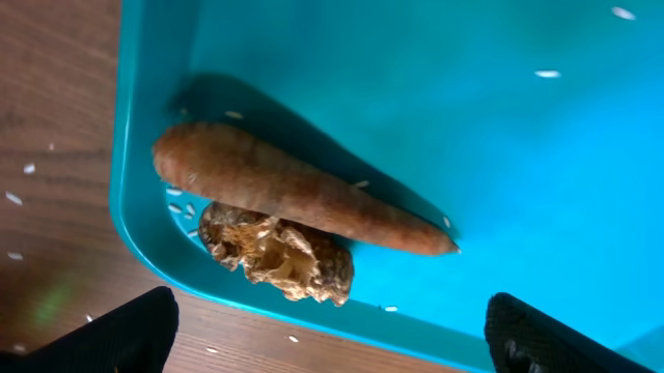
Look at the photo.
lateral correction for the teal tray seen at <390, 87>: Right.
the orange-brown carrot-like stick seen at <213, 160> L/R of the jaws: Left.
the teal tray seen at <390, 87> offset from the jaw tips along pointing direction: 1.9 in.
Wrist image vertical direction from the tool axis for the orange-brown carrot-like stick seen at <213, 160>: Up.
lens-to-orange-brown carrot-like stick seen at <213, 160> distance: 4.2 in.
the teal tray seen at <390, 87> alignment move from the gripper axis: 0.8 in right; 2.1 in up.
